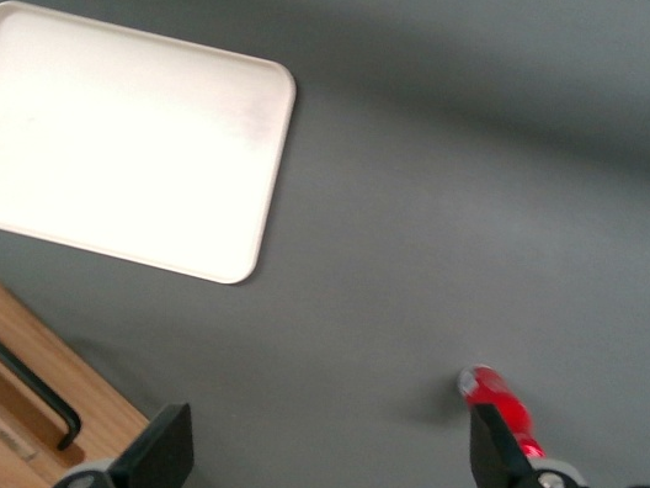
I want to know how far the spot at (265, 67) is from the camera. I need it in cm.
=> Estimated at 57.2 centimeters.
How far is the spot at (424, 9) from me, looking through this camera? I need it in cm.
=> Around 55.4 centimeters.
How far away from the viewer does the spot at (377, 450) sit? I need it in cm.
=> Estimated at 58.2 centimeters.
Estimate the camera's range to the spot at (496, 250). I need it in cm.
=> That's 55.9 centimeters.
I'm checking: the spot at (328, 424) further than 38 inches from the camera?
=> No.
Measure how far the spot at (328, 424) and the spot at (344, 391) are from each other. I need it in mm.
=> That's roughly 47 millimeters.
